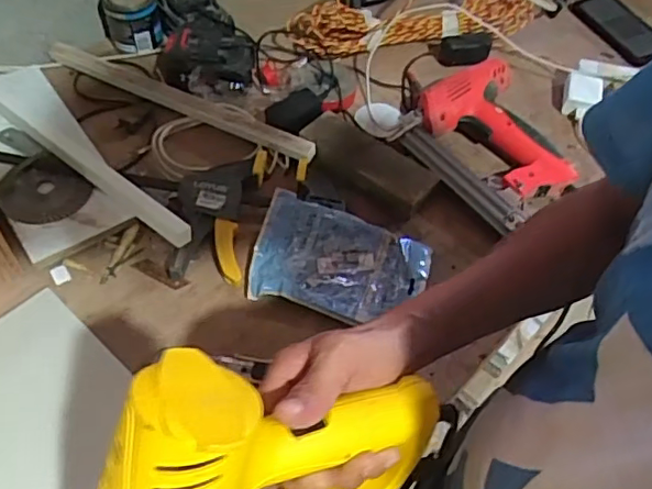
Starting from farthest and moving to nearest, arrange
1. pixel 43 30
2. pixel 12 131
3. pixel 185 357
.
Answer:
pixel 43 30 > pixel 12 131 > pixel 185 357

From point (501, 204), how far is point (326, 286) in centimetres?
23.6

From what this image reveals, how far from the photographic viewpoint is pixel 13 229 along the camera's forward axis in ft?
2.23

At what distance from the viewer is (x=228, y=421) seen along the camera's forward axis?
1.007ft

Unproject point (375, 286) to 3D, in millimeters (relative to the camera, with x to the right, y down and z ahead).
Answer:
(53, 45, 662)

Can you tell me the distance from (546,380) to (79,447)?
0.41 meters

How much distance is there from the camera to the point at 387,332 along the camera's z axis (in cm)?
40.4

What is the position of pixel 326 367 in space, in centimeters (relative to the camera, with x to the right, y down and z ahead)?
(0.0, 7.4, 37.0)

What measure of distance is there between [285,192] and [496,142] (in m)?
0.28

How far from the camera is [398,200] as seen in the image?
723 mm

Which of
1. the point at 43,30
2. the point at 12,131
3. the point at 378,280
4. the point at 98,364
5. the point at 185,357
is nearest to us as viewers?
the point at 185,357

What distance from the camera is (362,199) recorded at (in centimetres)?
73.2

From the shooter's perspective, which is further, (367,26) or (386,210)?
(367,26)

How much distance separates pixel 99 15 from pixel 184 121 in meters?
0.22

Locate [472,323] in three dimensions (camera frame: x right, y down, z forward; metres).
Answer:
(0.108, 0.059, 0.453)

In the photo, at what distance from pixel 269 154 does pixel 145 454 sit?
51.8 centimetres

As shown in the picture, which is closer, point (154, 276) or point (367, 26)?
point (154, 276)

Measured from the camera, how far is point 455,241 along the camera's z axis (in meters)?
0.72

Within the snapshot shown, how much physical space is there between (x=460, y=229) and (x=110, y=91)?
0.50 meters

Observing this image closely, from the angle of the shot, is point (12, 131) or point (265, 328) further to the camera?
point (12, 131)

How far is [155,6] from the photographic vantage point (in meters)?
0.86

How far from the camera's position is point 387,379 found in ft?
1.32

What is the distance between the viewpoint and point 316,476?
36.8 centimetres
